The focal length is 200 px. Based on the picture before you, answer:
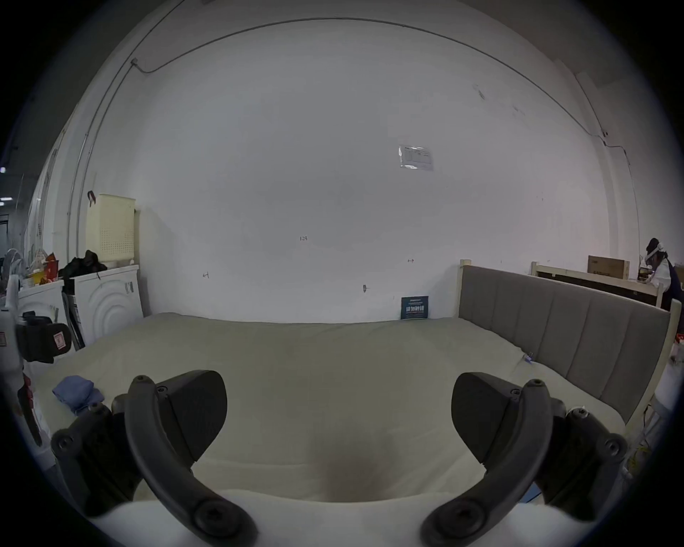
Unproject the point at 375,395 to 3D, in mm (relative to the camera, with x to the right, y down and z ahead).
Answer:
(94, 338, 497)

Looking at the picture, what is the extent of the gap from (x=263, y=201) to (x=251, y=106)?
0.72m

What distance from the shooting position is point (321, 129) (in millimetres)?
1004

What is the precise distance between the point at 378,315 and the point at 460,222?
783 mm

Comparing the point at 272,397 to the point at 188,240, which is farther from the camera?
the point at 188,240

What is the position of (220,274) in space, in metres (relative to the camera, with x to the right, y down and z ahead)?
(-0.738, 0.000, 1.087)

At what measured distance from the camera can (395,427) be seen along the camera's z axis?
37.0cm

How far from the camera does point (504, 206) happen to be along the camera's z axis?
1.12 m

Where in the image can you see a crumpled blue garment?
(75,394)

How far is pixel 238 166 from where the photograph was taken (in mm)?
1006

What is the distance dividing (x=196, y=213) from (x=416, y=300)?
148.0 centimetres

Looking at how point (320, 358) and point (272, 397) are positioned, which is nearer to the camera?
point (272, 397)

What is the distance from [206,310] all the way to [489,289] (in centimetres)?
162.5

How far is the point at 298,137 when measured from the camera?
1004 mm

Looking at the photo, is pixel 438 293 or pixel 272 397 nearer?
pixel 272 397

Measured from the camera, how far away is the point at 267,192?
104.2 centimetres

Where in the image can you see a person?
(659, 274)

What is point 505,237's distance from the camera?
45.22 inches

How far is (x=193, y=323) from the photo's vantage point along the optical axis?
0.96 m
